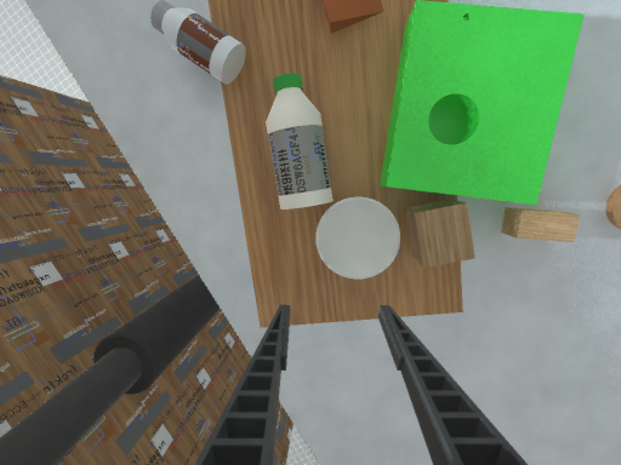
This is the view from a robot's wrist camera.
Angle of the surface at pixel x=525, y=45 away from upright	90°
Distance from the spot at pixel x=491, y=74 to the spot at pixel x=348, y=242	22 centimetres
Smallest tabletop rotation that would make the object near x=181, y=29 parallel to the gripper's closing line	33°
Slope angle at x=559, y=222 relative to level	0°
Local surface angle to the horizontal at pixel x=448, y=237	0°
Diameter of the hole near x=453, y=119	5 centimetres
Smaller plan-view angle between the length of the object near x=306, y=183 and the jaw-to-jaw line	81°
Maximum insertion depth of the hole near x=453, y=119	3 centimetres
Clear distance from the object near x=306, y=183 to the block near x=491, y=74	6 centimetres
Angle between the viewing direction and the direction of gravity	11°
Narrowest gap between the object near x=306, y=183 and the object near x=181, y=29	5 centimetres
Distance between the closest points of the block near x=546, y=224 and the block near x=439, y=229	5 centimetres
